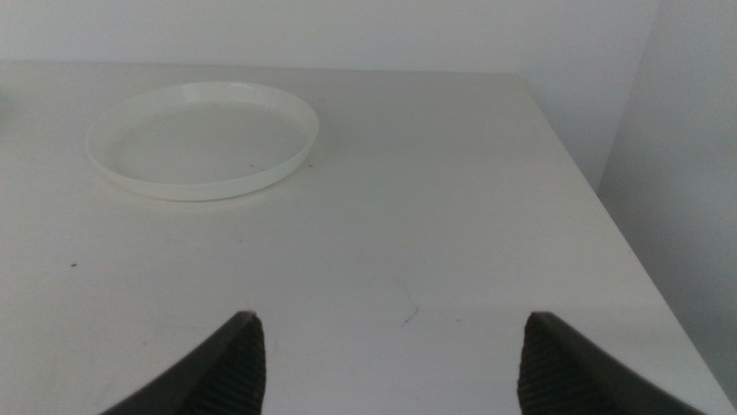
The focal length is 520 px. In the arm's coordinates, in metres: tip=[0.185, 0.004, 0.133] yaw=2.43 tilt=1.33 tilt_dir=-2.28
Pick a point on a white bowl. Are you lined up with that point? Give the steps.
White bowl: at (203, 137)
Going straight down, the gripper lands: below the image
Gap right in the image ≈ -0.156 m
Gap up in the image ≈ 0.341 m
Image right, in the arm's axes = (cos(yaw), sin(yaw)) = (cos(2.43), sin(2.43)) = (-0.757, 0.653)
Image up, in the arm's axes = (-sin(yaw), cos(yaw)) = (-0.653, -0.757)
Move = gap right × image right + gap up × image up = -0.156 × (-0.757, 0.653) + 0.341 × (-0.653, -0.757) = (-0.105, -0.360) m
New position = tip + move = (0.185, 0.004) + (-0.105, -0.360) = (0.080, -0.356) m
Distance to move = √((-0.105)² + (-0.360)²) = 0.375 m
Lined up (within 0.02 m)? 0.375 ≥ 0.02, so no
